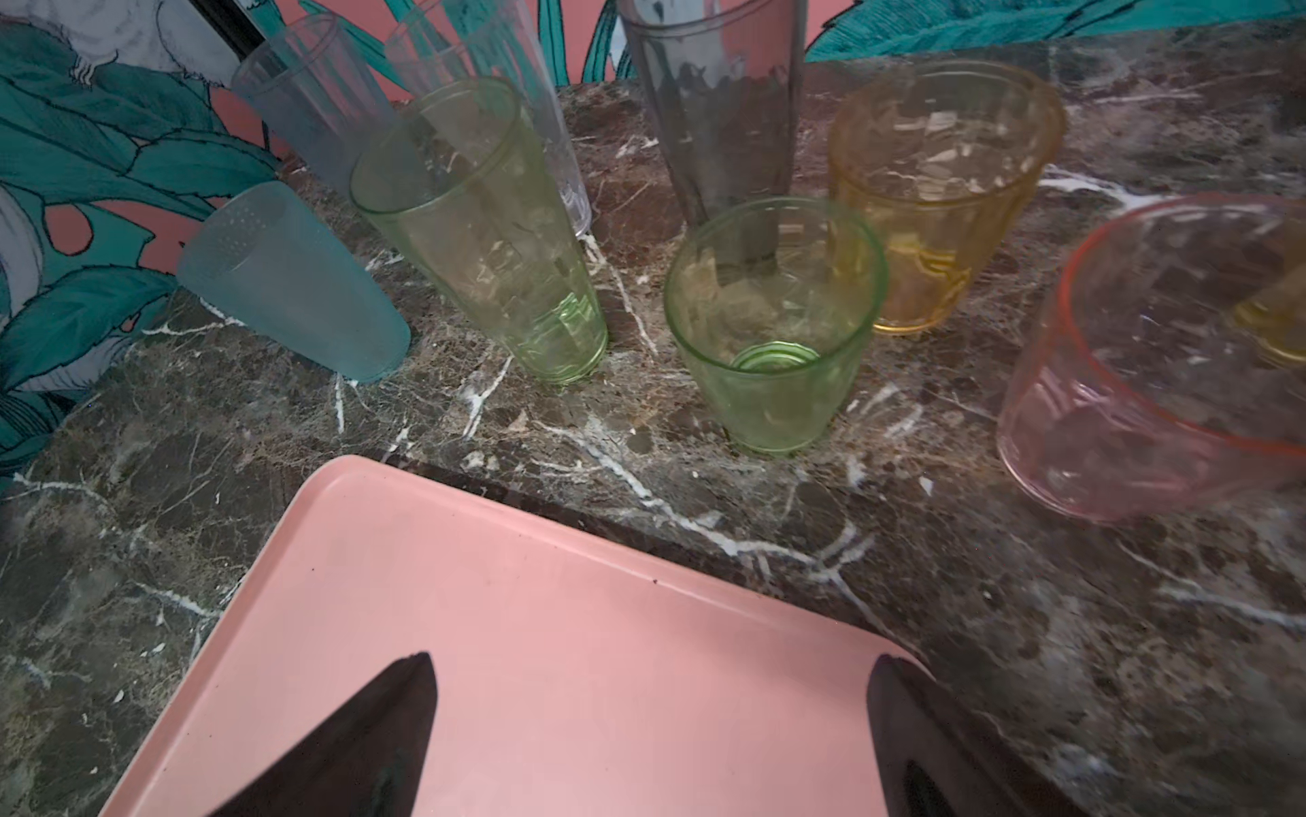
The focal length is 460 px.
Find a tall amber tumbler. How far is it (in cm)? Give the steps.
Location: (968, 109)
Endpoints: (835, 120), (1004, 234)
Apparent size = sqrt((1004 - 835)**2 + (234 - 120)**2) = 204 px
Physical size ~ 8.4 cm
Distance from the camera = focal length * physical size / apparent size = 460 * 8.4 / 204 = 18.9 cm
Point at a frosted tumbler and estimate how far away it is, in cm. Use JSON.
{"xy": [265, 262], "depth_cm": 25.9}
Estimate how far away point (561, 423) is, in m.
0.29
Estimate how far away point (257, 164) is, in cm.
61.4
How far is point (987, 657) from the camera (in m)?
0.18
